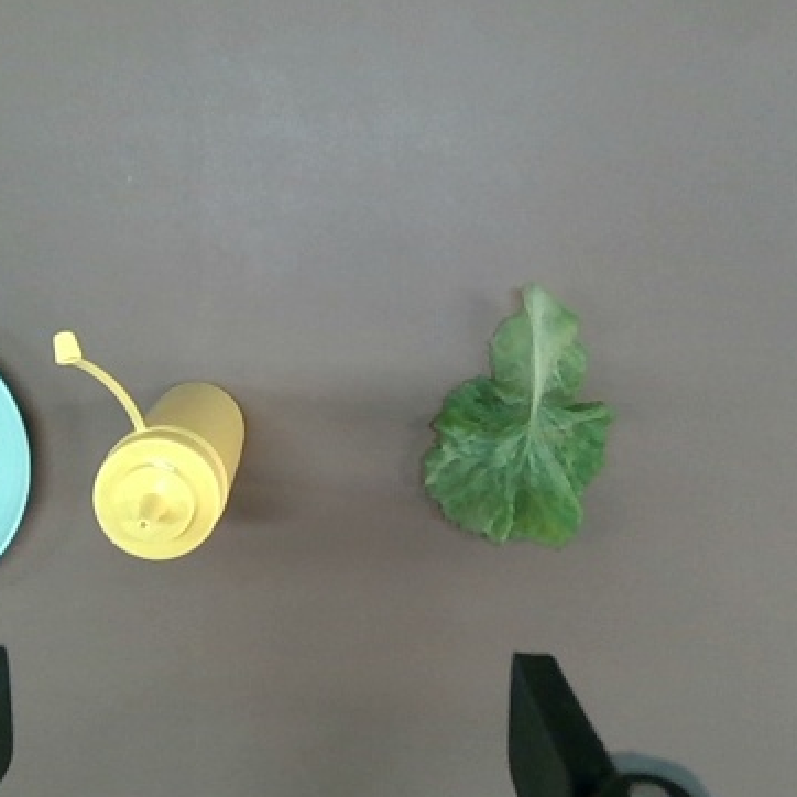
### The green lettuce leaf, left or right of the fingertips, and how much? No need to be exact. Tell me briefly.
Just about 14cm to the right.

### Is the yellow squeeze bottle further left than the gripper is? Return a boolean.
true

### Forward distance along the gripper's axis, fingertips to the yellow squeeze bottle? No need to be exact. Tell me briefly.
Roughly 23cm.

